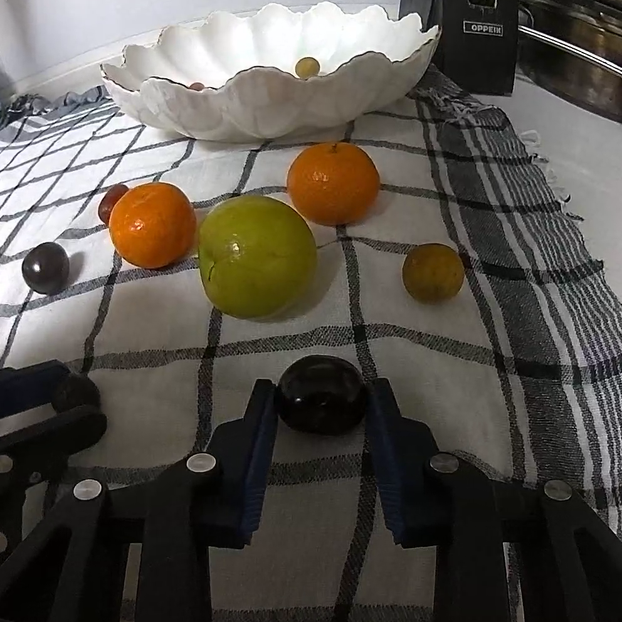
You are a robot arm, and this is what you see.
Need depth of the white scalloped bowl from the camera.
A. 7 inches
B. 15 inches
C. 62 inches
D. 31 inches
A
What would you say the width of the green apple is?
A. 2 inches
B. 1 inch
A
What's the depth of the green apple in this frame?
A. 5 inches
B. 10 inches
A
